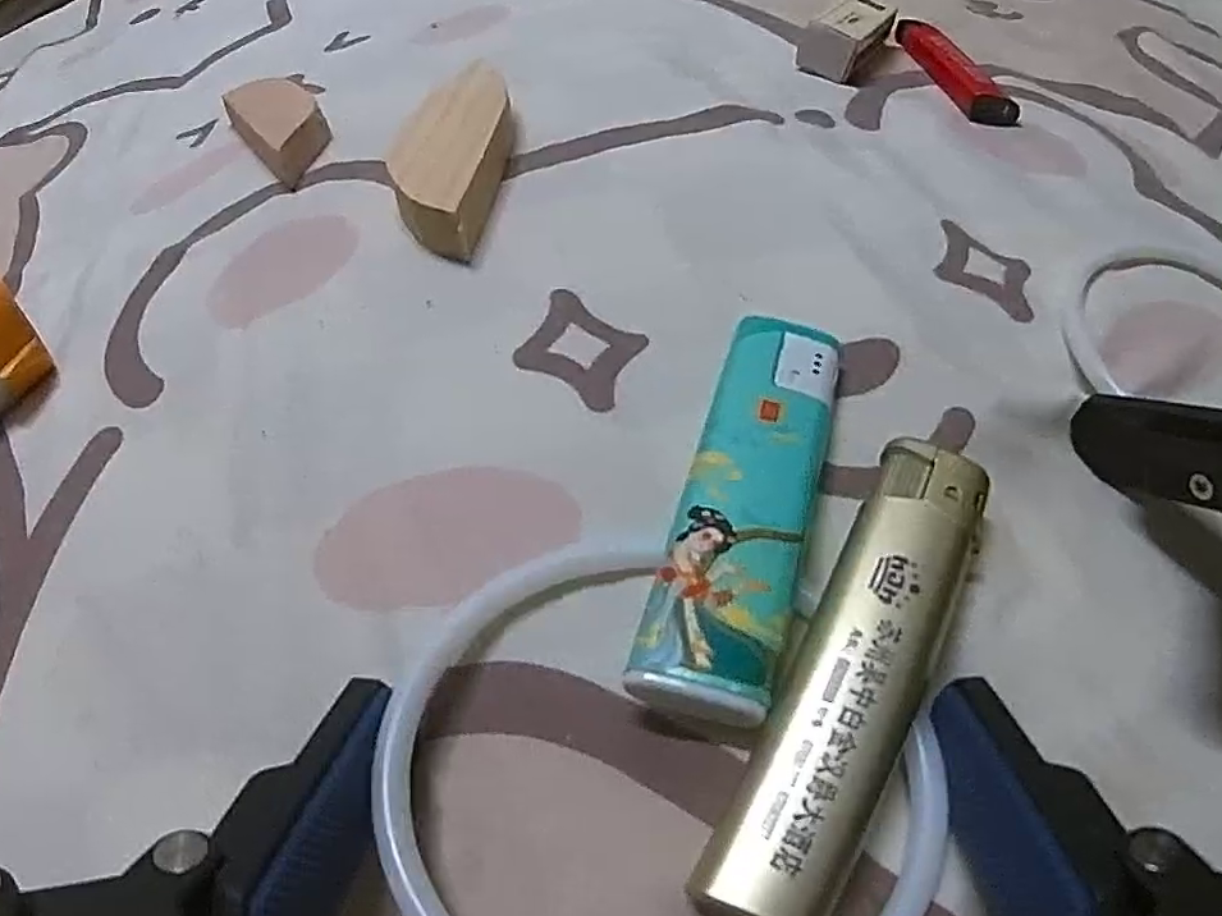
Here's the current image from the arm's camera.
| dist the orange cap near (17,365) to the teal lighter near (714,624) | 18.8 centimetres |
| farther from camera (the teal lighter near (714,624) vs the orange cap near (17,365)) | the orange cap |
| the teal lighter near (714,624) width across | 2.0 centimetres |
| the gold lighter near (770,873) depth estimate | 8.9 centimetres |
